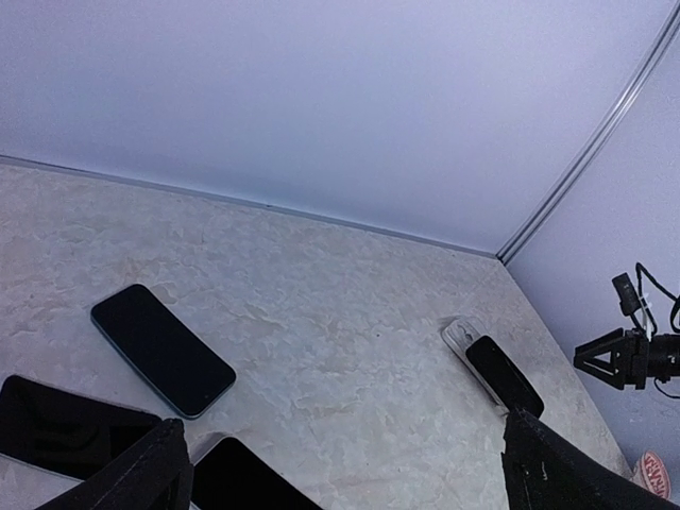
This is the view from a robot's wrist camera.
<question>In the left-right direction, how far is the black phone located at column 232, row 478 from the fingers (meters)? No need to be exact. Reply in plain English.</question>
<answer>Relative to the jaws, the side-to-side position of the black phone located at column 232, row 478 is 0.09 m to the left.</answer>
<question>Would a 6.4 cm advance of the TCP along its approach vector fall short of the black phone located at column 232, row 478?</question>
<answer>yes</answer>
